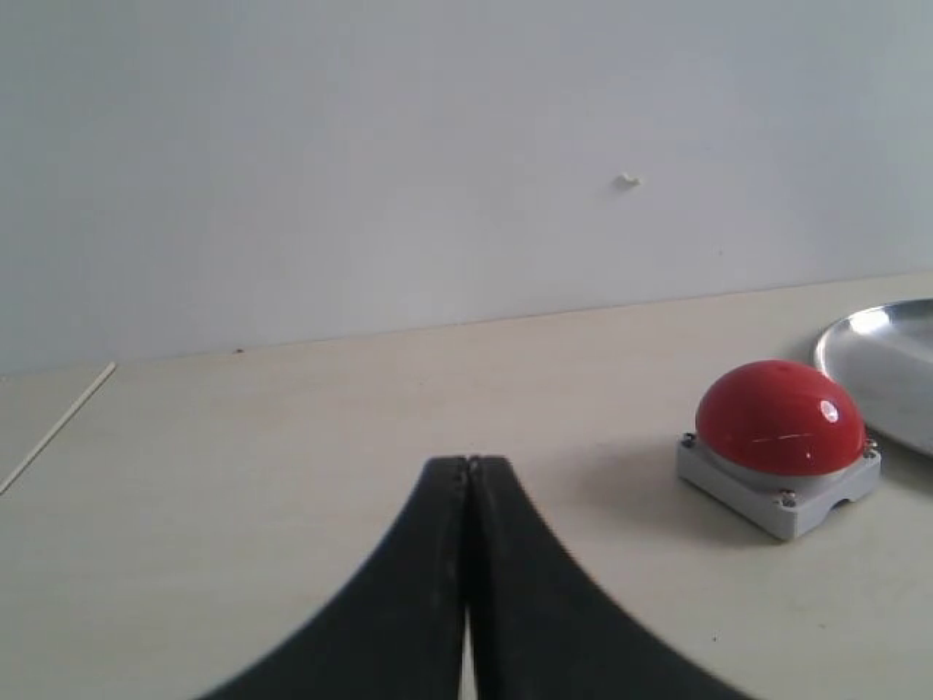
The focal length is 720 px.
The lateral move that lines the hand up with the red button is 170 mm to the right.
